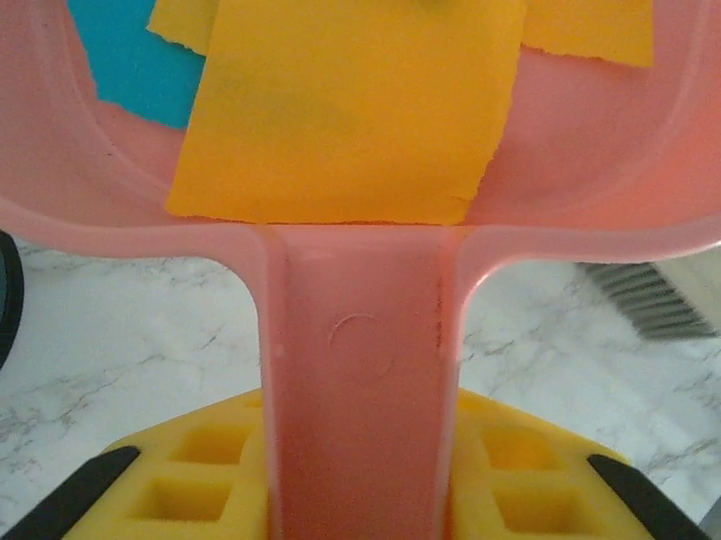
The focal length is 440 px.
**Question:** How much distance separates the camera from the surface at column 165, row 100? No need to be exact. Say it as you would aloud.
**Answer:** nine centimetres

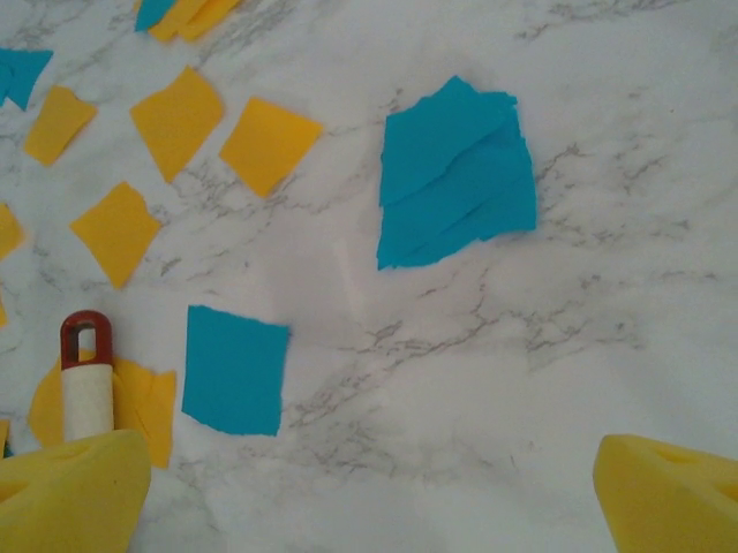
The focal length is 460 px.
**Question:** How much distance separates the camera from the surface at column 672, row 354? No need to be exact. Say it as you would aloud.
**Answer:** eighteen centimetres

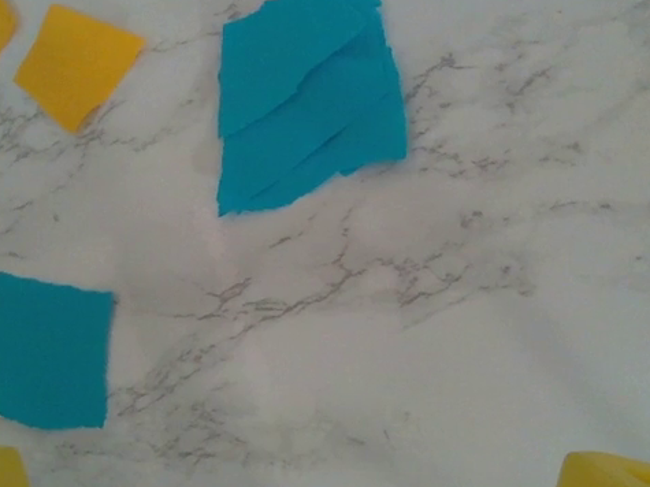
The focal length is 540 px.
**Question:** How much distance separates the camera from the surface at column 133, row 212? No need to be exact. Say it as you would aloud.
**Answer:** twenty-one centimetres

